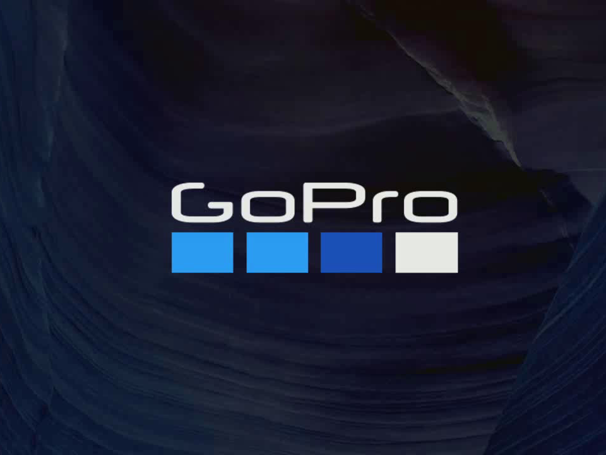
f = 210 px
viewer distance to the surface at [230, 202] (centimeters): 14.1
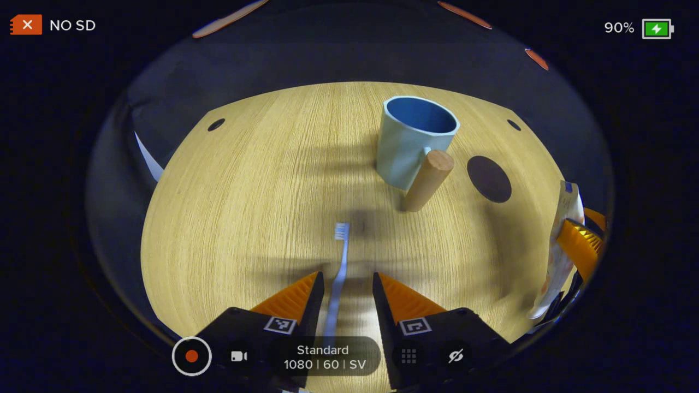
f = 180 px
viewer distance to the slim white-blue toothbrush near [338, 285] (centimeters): 14.4
